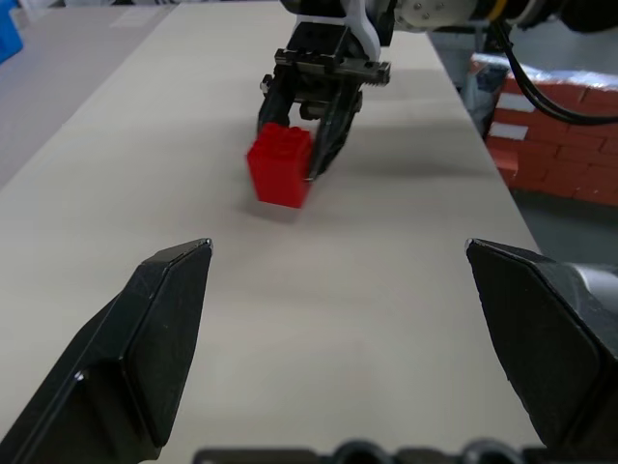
Please give distance of the spot at pixel 509,340 from the spot at pixel 512,327. Measure in cm. Leave out the unit.
=> 0.3
distance from camera to the spot at pixel 502,266 in cm? Leave out the unit.
=> 8.5
What is the Euclidean distance between the spot at pixel 257,198 and the spot at pixel 502,266 in cm? Leave out the unit.
=> 19.1
Need the farther of the spot at pixel 257,198 and the spot at pixel 133,371 from the camera.
=> spot at pixel 257,198
Would you say the spot at pixel 605,325 sits under 3.7 cm away from the camera? Write 1 for yes and 0 for no.
=> 0
i need the depth for the spot at pixel 509,340
Measure in cm. Leave out the unit.
=> 8.2
